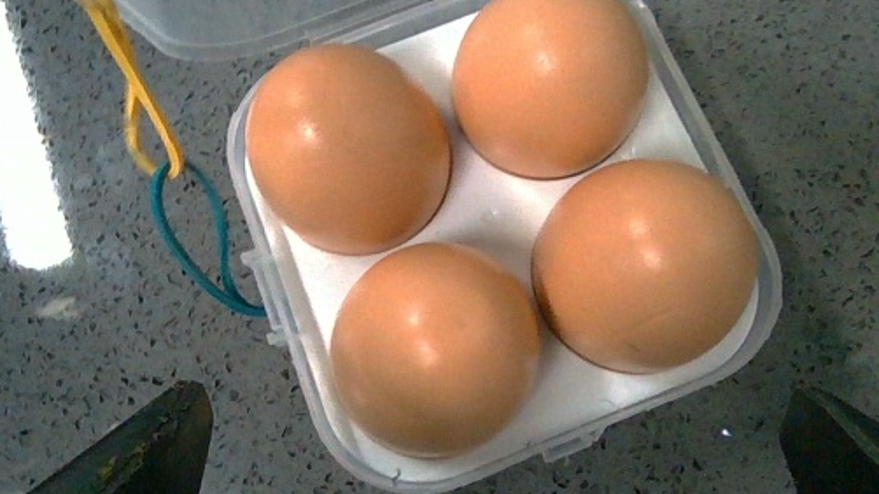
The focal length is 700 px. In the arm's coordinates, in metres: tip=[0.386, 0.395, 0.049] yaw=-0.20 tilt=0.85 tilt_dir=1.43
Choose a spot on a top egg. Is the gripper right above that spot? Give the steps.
Top egg: pixel (552, 56)
Where the gripper would land: (479, 416)
Error right in the picture ≈ 0.014 m
Error up in the picture ≈ 0.065 m
Picture right, in the arm's axes = (cos(yaw), sin(yaw)) = (cos(-0.20), sin(-0.20)) = (0.980, -0.199)
Picture up, in the arm's axes = (-sin(yaw), cos(yaw)) = (0.199, 0.980)
Move = error right * picture right + error up * picture up = 0.014 * (0.980, -0.199) + 0.065 * (0.199, 0.980) = (0.027, 0.061) m
New position = tip + move = (0.386, 0.395) + (0.027, 0.061) = (0.413, 0.456) m
Distance to move = sqrt(0.027^2 + 0.061^2) = 0.067 m
Lined up (within 0.02 m)? 0.067 >= 0.02, so no
